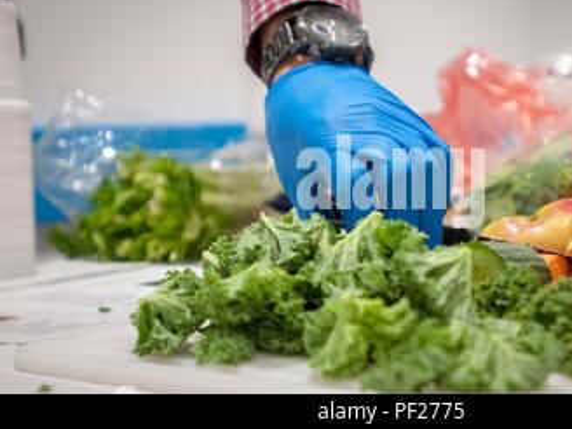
**Question:** Camera-to-red plastic bag @ (494, 110) range? (Unit: meters) Format: JSON
**Answer:** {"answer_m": 1.176}

**Question:** Check whether the width of the blue latex glove is under 0.2 metres. Format: JSON
**Answer:** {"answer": true}

**Question:** what is distance of the blue latex glove to the camera
(Unit: meters) Format: JSON
**Answer:** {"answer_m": 0.807}

**Question:** i need the depth for the clear plastic bag @ (112, 135)
(Unit: meters) Format: JSON
**Answer:** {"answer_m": 1.319}

**Question:** Please determine how far apart the clear plastic bag @ (112, 135) and the blue latex glove @ (356, 149) are. (Unit: meters) Format: JSON
**Answer:** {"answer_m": 0.587}

